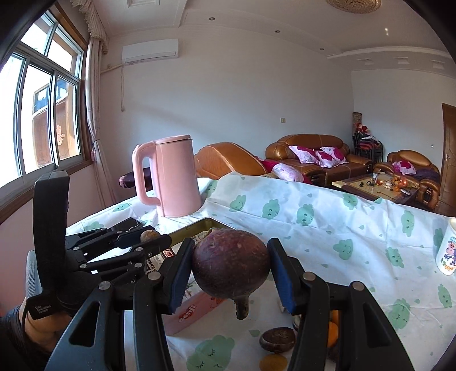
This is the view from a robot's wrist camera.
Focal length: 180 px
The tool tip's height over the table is 0.136 metres.
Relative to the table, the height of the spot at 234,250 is 0.156 metres.
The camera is 0.219 metres above the table.
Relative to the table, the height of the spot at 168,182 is 0.096 metres.
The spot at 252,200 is 0.021 metres above the table.
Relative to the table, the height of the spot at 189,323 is 0.000 metres.
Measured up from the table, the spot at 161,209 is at 0.021 metres.
